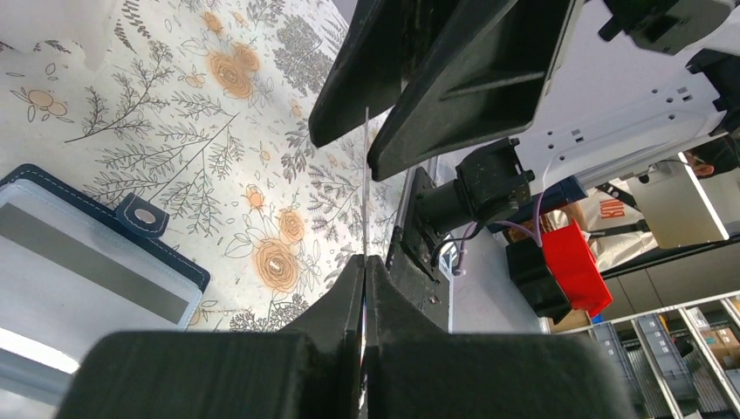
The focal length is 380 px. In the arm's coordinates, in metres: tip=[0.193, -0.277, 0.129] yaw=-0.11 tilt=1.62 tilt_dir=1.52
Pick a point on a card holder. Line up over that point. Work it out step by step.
Card holder: at (96, 281)
Spot straight below the gripper: (196, 345)
Error right in the picture ≈ -0.062 m
Error up in the picture ≈ 0.003 m
Picture right, in the arm's axes = (cos(yaw), sin(yaw)) = (cos(-0.11), sin(-0.11)) = (0.994, -0.110)
Picture up, in the arm's axes = (-sin(yaw), cos(yaw)) = (0.110, 0.994)
Move = error right × picture right + error up × picture up = -0.062 × (0.994, -0.110) + 0.003 × (0.110, 0.994) = (-0.061, 0.010) m
New position = tip + move = (0.193, -0.277) + (-0.061, 0.010) = (0.132, -0.267) m
Distance to move = √((-0.061)² + 0.010²) = 0.062 m
Already lined up (within 0.02 m)? 0.062 ≥ 0.02, so no
